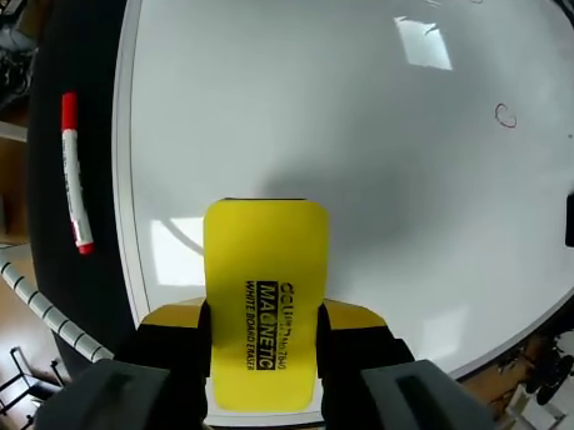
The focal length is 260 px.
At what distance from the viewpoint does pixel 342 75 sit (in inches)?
6.84

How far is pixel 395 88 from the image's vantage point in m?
0.177

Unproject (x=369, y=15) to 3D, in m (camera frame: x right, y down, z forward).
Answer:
(0.076, -0.167, 0.171)

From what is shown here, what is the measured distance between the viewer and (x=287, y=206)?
0.094 meters

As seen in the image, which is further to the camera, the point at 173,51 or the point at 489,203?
the point at 489,203

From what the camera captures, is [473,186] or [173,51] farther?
[473,186]

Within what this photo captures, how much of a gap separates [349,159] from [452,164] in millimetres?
94

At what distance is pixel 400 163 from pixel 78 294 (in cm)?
29.9

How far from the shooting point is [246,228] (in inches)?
3.65

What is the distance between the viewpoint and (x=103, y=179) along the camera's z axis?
0.565 feet

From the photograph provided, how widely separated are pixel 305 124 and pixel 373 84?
0.064 metres

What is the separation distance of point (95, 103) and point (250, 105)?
138 millimetres

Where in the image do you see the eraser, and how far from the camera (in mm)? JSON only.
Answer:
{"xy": [266, 259], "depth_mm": 94}

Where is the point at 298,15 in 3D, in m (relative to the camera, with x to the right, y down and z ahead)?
(0.013, -0.158, 0.167)

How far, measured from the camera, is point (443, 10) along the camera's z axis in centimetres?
17.4

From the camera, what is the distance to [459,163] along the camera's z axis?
18.5cm

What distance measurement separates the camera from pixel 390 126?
0.179 metres
